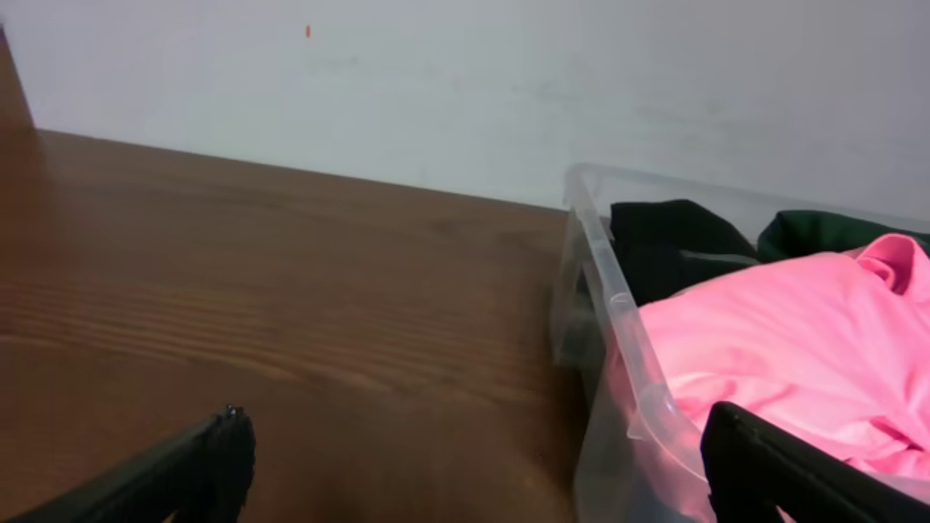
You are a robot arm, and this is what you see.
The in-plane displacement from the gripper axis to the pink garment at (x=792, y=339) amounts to 15.3 cm right and 5.7 cm down.
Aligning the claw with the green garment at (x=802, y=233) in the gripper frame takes 24.2 cm right and 5.8 cm down.
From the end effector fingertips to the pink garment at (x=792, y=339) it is 19.8 cm.
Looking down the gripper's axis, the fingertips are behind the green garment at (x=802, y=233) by 24.3 cm.
